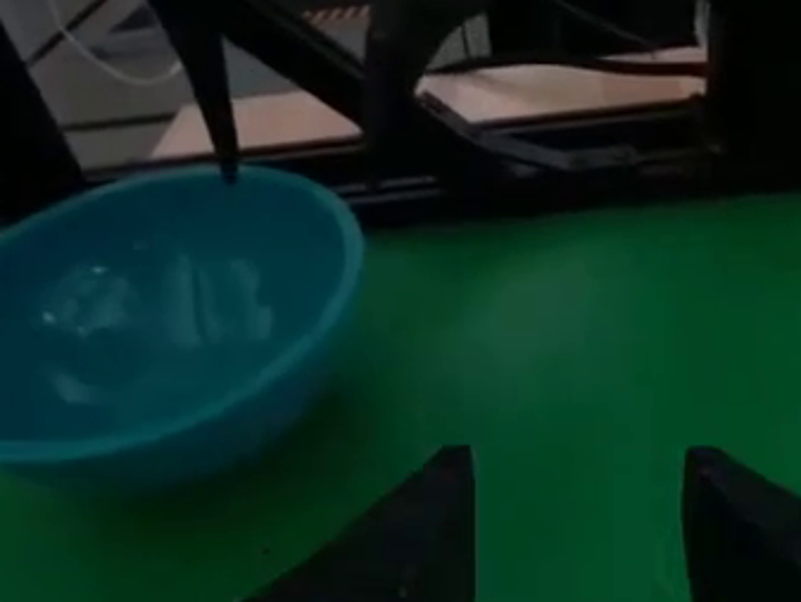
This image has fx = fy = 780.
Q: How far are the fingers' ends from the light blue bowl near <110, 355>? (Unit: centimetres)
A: About 24.9 cm
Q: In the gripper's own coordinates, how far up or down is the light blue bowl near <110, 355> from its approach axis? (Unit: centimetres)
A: 5.3 cm down
